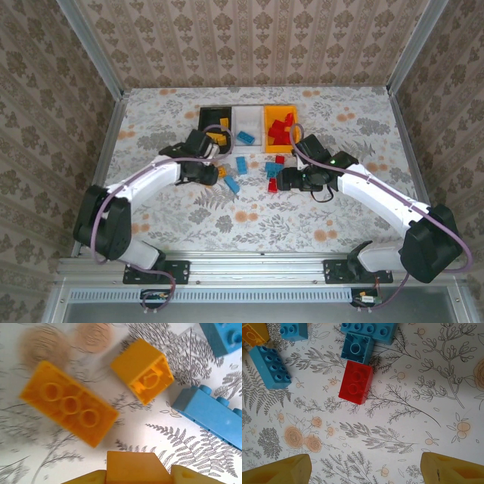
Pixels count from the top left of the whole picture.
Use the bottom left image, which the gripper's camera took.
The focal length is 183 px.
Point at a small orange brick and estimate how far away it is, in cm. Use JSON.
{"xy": [143, 370], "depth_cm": 11.9}
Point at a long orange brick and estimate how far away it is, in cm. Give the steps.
Pixel: (69, 404)
Edges: (31, 377), (108, 430)
Size in the image = √((108 - 31)² + (430 - 377)²) = 93 px
Actual size ≈ 6.4 cm
Distance from the camera = focal length · actual size / size in the image = 183 · 6.4 / 93 = 12.6 cm
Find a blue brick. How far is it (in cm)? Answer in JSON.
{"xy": [219, 420], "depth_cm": 12.6}
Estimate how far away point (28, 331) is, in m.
0.141
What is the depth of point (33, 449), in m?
0.151
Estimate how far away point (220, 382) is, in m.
0.155
